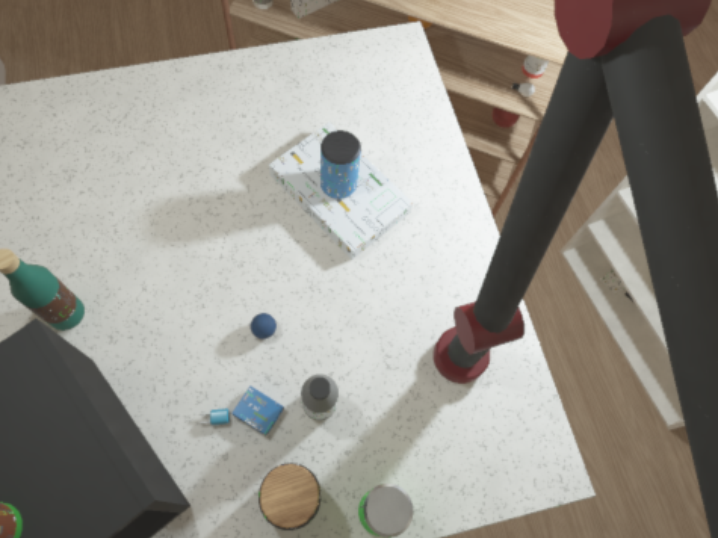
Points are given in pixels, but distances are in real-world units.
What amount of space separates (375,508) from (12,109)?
3.215 ft

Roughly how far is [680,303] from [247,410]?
0.69 m

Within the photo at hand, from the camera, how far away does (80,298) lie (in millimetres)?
1035

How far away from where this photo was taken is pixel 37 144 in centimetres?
114.0

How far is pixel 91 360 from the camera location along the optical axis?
0.98m

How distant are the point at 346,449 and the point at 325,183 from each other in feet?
1.42

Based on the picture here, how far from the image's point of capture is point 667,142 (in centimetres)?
40.6

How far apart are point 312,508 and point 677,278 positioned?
1.950 feet

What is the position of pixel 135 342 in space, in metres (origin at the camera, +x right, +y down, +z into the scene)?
(-0.365, 0.119, 1.013)

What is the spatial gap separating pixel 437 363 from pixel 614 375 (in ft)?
3.99

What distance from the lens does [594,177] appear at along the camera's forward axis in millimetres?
2272

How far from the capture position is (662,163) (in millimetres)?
410

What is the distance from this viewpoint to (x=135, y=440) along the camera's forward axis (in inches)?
33.89

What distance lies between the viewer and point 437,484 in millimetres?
962

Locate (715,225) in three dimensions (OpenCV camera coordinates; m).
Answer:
(0.234, -0.028, 0.411)

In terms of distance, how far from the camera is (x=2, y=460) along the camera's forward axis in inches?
28.60

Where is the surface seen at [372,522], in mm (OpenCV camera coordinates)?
(17, 328, 822)
